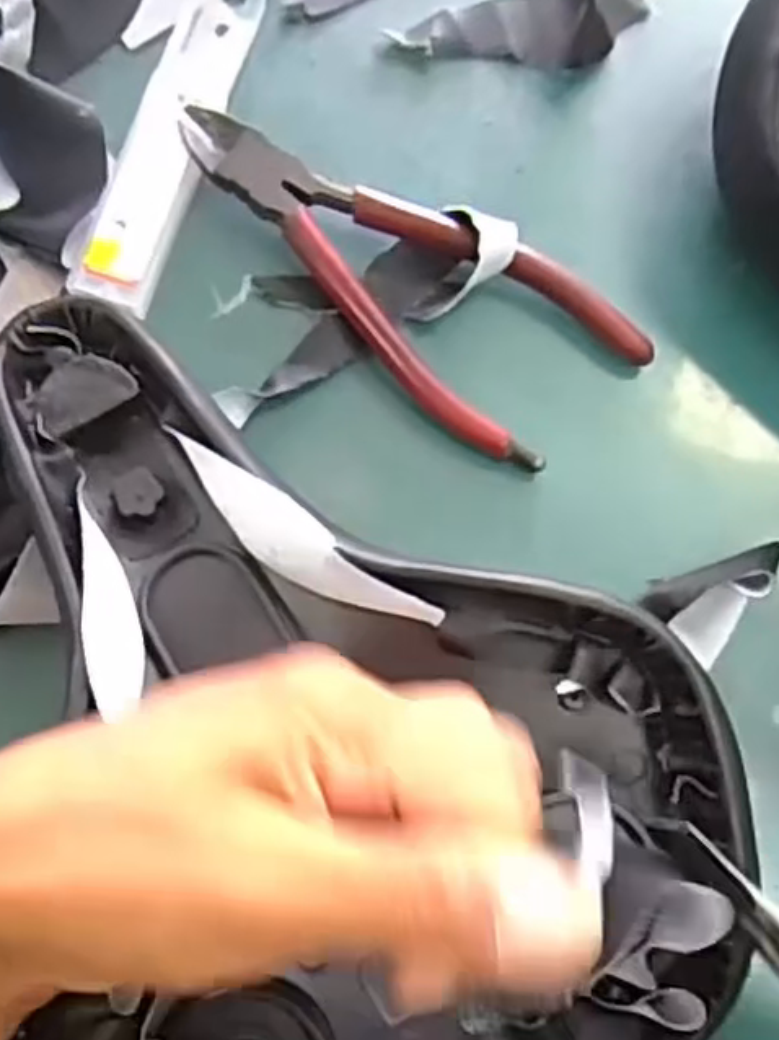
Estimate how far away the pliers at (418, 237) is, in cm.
31.8
